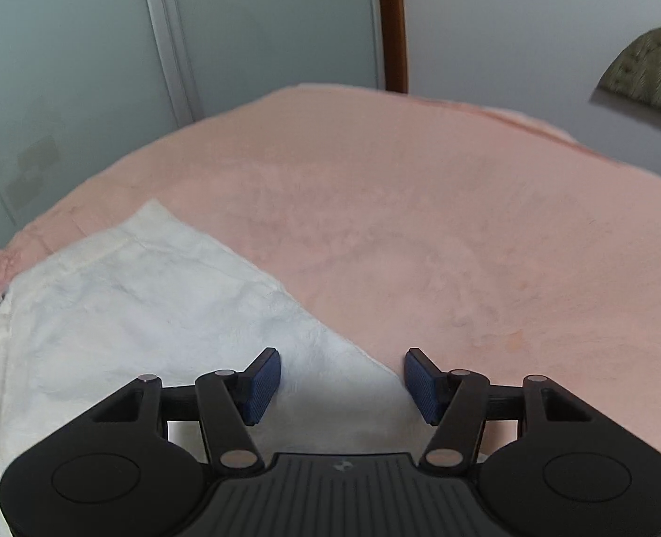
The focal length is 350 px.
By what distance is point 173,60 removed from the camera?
54.5 centimetres

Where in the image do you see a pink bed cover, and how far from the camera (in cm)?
(440, 242), 20.7 cm

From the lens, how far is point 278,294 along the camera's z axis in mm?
188

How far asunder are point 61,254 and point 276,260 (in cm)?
20.9

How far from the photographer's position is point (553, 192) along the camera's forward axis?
0.770 ft

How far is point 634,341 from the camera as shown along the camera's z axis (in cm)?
13.1

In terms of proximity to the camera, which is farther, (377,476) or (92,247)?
(92,247)

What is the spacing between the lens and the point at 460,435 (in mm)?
60

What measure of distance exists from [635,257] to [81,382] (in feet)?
1.140

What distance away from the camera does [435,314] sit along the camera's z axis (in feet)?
0.554

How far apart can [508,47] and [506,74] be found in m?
0.086

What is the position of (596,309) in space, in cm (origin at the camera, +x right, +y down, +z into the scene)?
(14.7, 2.2, 15.2)

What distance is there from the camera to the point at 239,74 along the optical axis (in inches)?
26.51

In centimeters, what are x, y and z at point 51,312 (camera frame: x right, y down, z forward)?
(-20.2, 3.0, 19.2)

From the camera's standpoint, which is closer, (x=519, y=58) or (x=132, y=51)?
(x=132, y=51)

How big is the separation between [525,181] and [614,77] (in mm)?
824

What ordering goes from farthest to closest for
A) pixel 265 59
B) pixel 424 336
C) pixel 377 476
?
pixel 265 59 → pixel 424 336 → pixel 377 476

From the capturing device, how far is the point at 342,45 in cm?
84.1
